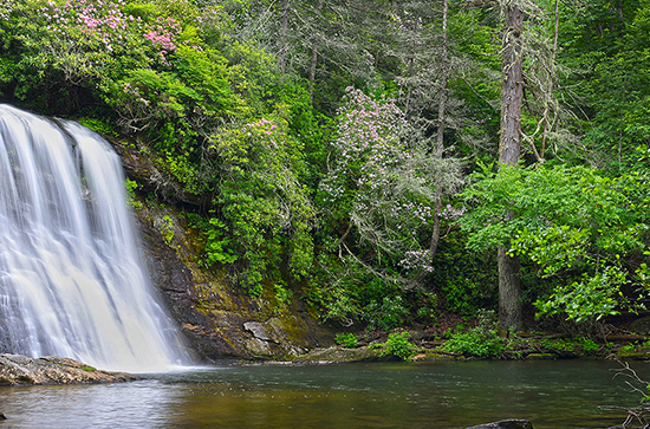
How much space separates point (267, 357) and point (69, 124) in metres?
9.28

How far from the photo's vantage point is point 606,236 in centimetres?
666

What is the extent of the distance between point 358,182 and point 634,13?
14126 mm

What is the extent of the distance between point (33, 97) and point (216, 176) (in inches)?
268

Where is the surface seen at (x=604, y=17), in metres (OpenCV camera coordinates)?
(11.59, -8.19, 26.00)

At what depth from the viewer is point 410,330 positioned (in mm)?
20689

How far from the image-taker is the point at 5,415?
6.44 metres

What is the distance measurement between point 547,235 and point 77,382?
8.10 meters

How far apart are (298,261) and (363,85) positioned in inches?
418

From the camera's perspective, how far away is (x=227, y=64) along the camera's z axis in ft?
67.1

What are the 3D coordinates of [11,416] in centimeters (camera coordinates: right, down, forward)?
(-381, 245, 644)

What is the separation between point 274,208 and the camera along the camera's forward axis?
59.0 ft

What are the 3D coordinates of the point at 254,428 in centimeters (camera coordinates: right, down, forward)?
(-80, 244, 631)

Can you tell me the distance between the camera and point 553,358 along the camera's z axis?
59.0 feet

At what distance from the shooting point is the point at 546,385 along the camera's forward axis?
35.9 feet

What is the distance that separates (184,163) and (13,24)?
6.65 metres

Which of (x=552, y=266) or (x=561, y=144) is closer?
(x=552, y=266)

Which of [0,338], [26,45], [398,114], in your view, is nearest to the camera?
[0,338]

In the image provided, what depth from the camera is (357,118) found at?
71.7ft

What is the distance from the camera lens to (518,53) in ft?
63.3

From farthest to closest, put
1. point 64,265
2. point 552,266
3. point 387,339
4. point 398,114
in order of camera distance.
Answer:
point 398,114
point 387,339
point 64,265
point 552,266

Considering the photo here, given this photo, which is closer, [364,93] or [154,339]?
[154,339]

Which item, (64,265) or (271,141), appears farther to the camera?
(271,141)
